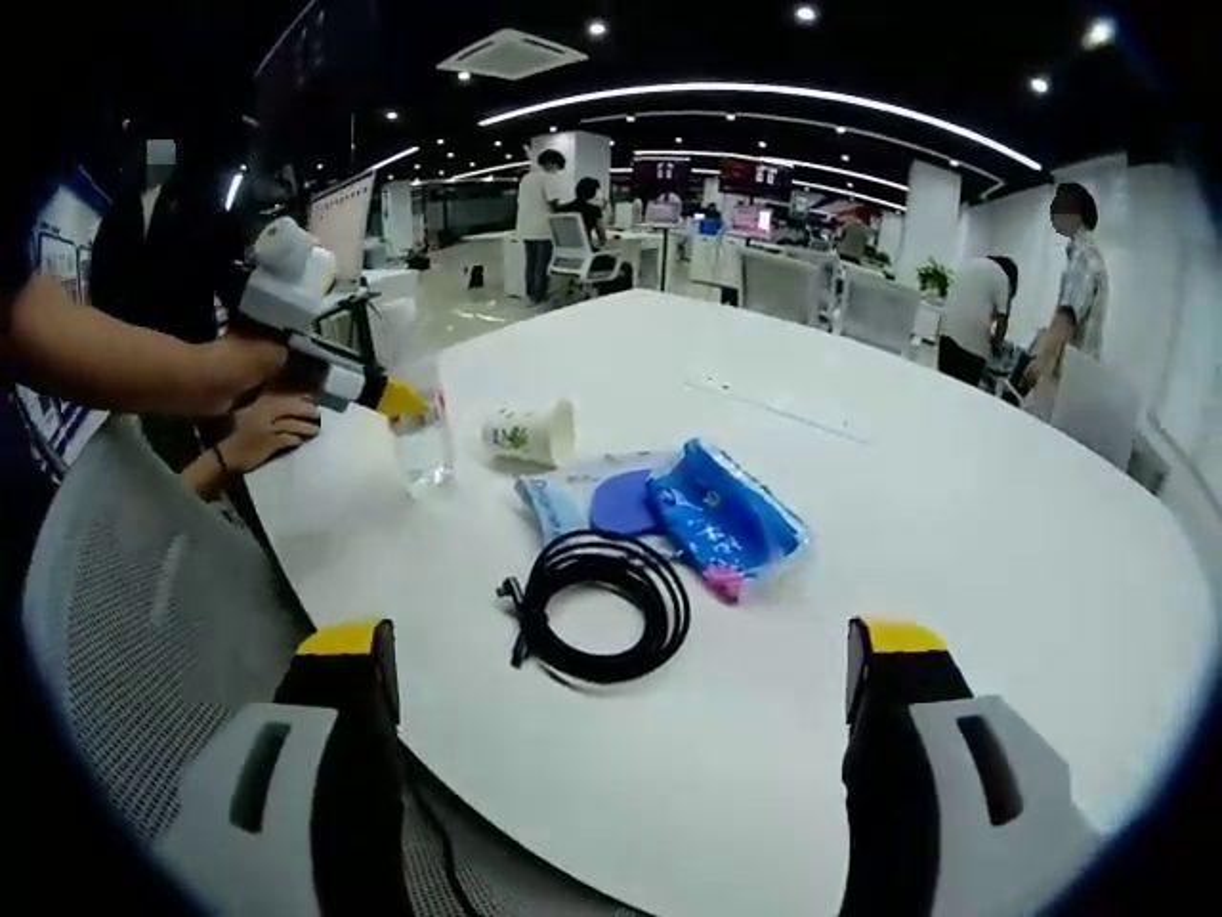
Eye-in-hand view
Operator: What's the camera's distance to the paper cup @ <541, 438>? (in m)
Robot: The paper cup @ <541, 438> sits about 0.385 metres away.
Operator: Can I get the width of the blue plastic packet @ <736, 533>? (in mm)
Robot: Somewhere near 84 millimetres.
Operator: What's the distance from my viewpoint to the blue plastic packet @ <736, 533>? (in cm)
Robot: Around 31.6 centimetres.
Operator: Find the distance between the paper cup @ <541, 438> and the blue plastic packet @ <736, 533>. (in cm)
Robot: About 20.0 centimetres, straight-line.
